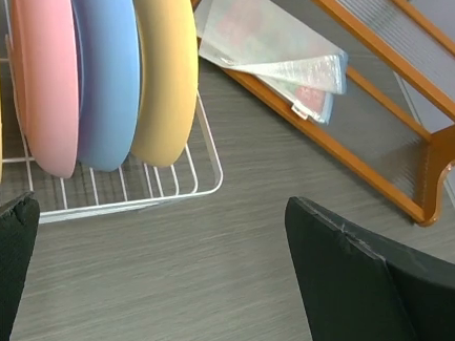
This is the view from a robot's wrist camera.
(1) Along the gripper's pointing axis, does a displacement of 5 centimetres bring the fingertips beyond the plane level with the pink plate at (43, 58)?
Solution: no
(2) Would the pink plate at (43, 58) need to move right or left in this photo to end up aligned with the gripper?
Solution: right
